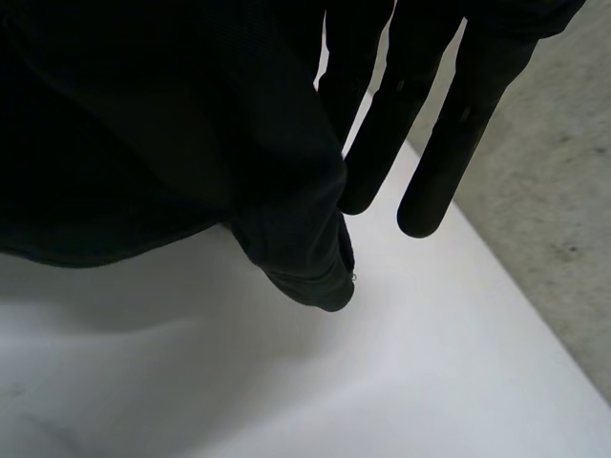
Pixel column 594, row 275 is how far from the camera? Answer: Approx. 42.2 centimetres
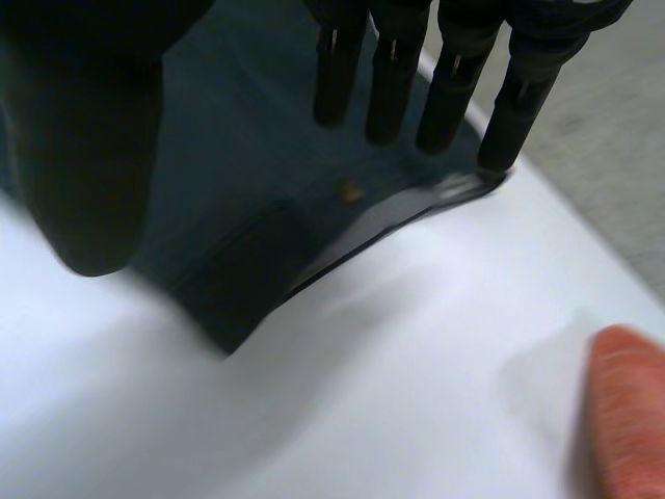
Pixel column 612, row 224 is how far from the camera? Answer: Approx. 54.4 centimetres
